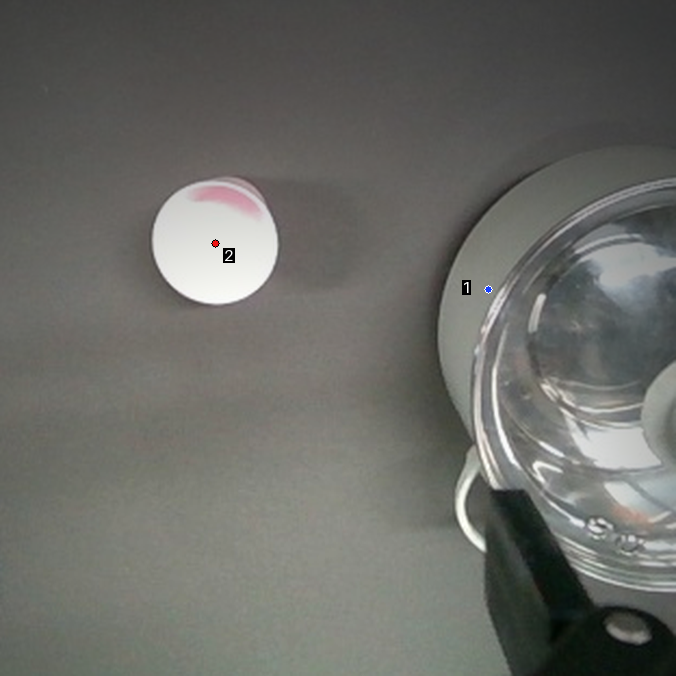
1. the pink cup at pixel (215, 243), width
3.1 inches
